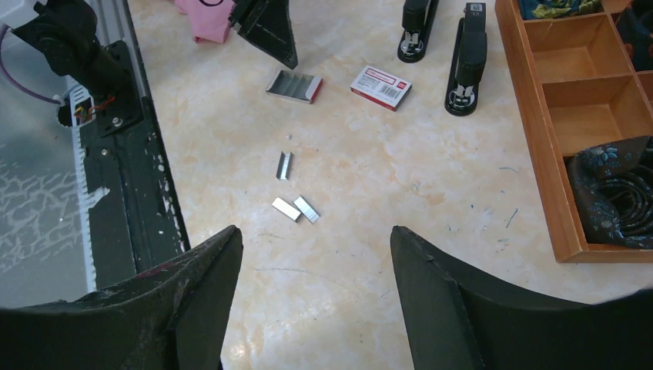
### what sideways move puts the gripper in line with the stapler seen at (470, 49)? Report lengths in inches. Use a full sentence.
Laterally, the stapler seen at (470, 49) lies away from the gripper tips by 6.1 in to the right.

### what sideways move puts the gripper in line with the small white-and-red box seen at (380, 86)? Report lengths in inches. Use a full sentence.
Laterally, the small white-and-red box seen at (380, 86) lies away from the gripper tips by 2.8 in to the right.

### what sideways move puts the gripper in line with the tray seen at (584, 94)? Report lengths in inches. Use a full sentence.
Laterally, the tray seen at (584, 94) lies away from the gripper tips by 10.8 in to the right.

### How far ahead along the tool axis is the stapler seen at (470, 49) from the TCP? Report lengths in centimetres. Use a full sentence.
Ignoring sideways offset, the stapler seen at (470, 49) is ahead of the fingertips along the approach axis by 25.4 cm.

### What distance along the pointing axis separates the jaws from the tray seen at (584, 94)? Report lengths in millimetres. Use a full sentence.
For the fingertips to be even with the tray seen at (584, 94), the arm must advance 216 mm.

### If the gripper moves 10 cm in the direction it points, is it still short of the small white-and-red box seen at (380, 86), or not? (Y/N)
Y

